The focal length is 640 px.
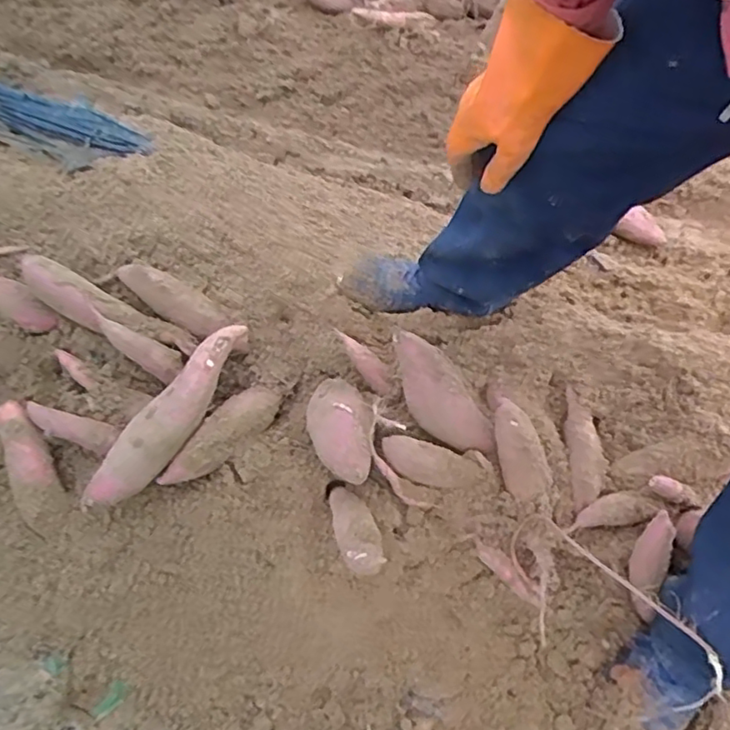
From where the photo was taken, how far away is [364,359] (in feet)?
2.939

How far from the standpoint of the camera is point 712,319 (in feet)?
3.426

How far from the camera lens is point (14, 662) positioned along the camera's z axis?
31.97 inches

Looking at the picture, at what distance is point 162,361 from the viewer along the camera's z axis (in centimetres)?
88.5

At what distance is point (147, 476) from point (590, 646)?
59.4 cm

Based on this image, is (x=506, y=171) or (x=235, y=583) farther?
(x=235, y=583)

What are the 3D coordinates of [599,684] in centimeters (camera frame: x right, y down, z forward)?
(27.7, 37.7, 75.3)

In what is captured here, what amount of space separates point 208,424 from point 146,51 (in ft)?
3.212

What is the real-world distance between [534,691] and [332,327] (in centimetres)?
54.9

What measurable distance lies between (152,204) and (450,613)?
0.731 metres

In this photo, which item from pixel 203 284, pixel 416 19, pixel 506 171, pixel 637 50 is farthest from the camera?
pixel 416 19

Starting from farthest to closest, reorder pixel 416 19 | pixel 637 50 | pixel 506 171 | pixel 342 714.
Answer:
pixel 416 19 > pixel 342 714 > pixel 506 171 > pixel 637 50

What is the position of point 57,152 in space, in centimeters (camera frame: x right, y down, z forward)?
(-52.4, -36.4, 108.9)

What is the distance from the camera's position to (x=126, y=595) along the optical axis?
83.1 cm

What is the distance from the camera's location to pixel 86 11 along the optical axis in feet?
4.537

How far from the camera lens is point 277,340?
3.132 ft

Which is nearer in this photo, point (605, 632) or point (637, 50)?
point (637, 50)

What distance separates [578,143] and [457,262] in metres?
0.294

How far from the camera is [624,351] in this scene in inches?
34.15

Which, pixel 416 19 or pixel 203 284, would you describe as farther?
pixel 416 19

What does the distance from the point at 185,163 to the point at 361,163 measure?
354 mm

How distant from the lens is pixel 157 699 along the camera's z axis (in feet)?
2.628

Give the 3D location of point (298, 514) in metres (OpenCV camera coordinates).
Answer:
(-0.083, 0.188, 0.806)
